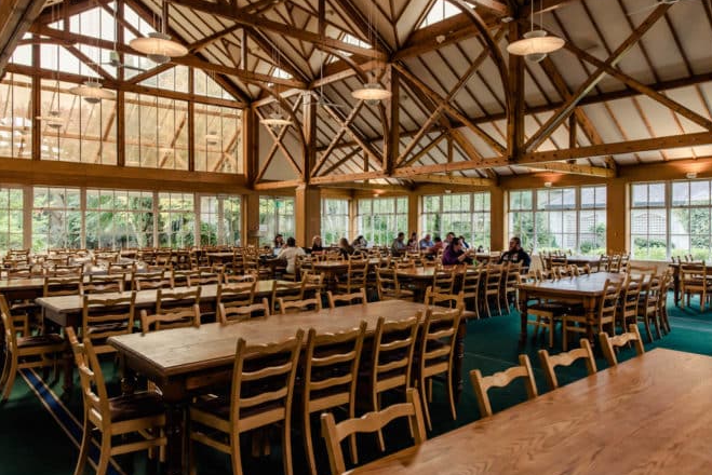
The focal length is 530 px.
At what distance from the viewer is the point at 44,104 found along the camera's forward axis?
1581cm

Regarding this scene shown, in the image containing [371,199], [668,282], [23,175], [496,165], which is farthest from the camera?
[371,199]

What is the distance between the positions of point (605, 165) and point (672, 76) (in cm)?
495

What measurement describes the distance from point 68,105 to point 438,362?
616 inches

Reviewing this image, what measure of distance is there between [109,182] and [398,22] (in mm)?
10548

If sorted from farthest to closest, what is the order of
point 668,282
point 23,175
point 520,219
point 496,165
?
point 520,219 → point 23,175 → point 496,165 → point 668,282

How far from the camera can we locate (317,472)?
346 cm

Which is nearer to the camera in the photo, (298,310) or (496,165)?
(298,310)

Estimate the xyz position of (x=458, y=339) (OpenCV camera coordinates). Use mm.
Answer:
(933, 926, 4778)

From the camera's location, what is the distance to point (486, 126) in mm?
15445

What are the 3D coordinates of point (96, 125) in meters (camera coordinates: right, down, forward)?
(-8.24, -3.56, 16.80)

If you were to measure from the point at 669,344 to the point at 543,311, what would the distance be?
184 centimetres

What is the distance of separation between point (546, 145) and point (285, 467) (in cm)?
1525

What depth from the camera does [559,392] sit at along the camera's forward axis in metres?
2.61

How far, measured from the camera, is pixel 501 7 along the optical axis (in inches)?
404

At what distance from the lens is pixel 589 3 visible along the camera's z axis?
10083 mm

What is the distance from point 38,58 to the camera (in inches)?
613

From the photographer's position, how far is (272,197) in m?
21.0

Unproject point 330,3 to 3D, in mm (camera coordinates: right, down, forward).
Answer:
(-646, -5850, 13088)

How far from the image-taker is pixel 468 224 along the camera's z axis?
20468mm

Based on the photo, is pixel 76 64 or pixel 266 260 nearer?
pixel 266 260

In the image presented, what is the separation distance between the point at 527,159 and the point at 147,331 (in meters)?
8.83

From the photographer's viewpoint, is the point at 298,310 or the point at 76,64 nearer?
the point at 298,310
